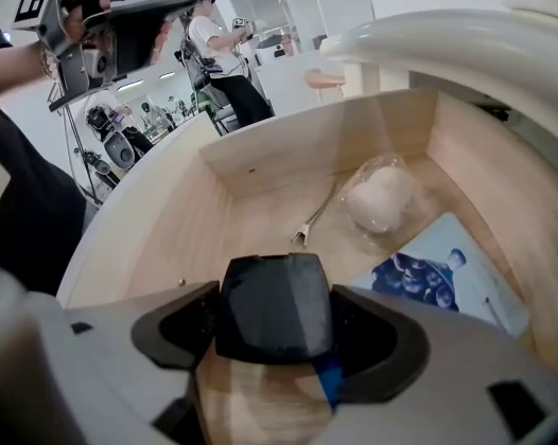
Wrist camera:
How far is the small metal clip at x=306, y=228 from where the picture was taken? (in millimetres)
141 mm
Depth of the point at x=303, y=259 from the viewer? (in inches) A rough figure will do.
5 in
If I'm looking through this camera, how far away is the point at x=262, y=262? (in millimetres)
116 mm
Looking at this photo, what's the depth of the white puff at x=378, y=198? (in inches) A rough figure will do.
4 in
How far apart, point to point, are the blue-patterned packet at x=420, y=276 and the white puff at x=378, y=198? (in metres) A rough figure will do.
0.06 m
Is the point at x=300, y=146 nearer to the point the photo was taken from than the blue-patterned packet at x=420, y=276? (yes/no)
no
